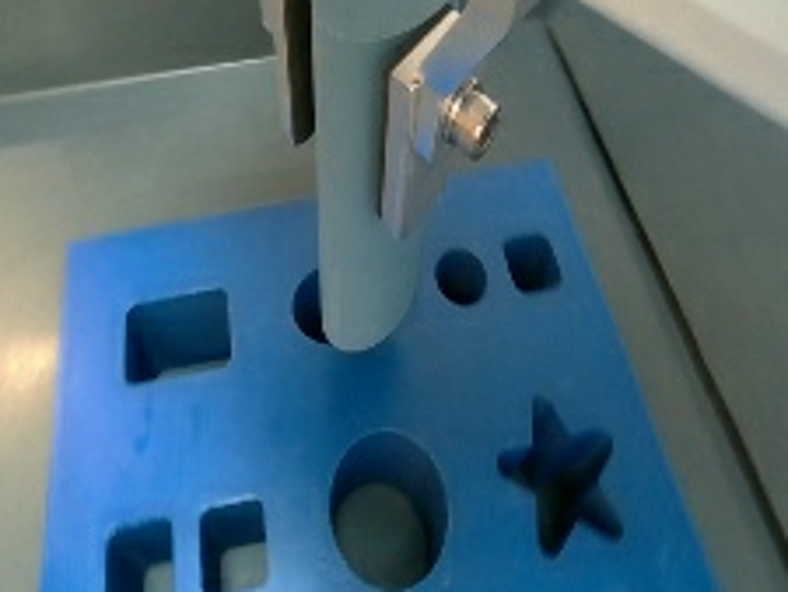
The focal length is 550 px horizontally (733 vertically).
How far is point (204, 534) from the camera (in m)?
0.199
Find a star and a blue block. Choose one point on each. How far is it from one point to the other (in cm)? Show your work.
Star: at (558, 467), depth ≈ 22.0 cm
Blue block: at (208, 429), depth ≈ 20.9 cm
Gap in the image plane ≈ 14.0 cm
Depth gap = 22.0 − 20.9 = 1.1 cm
Total distance = √(gap in the image plane² + depth gap²) = √(14.0² + 1.1²) = 14.0 cm
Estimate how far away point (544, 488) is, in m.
0.223
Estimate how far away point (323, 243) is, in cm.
17.2
